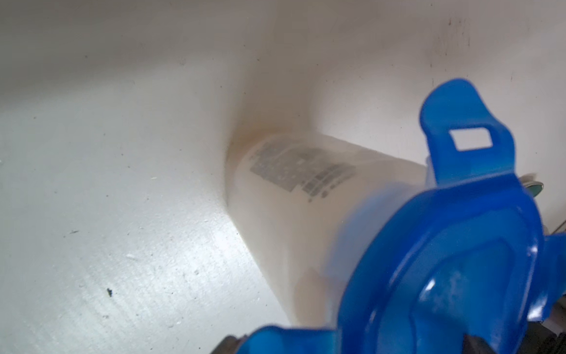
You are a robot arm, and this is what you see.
Q: distance between the spot at pixel [272, 315] and the spot at pixel [94, 322], in cm? About 10.2 centimeters
Q: distance between the spot at pixel [25, 195] and the spot at pixel [140, 200], in cm? About 4.2 centimeters
Q: distance between the spot at pixel [377, 349] and the spot at pixel [146, 34], in cm? About 16.0 centimeters
What distance is the spot at pixel [146, 34] from the camera at, in cm? About 16.8 centimeters
Is it the spot at pixel [94, 322] or the spot at pixel [25, 195] that's closer to the camera? The spot at pixel [25, 195]
distance camera the spot at pixel [140, 200]
(Unit: cm) About 18.7 centimeters
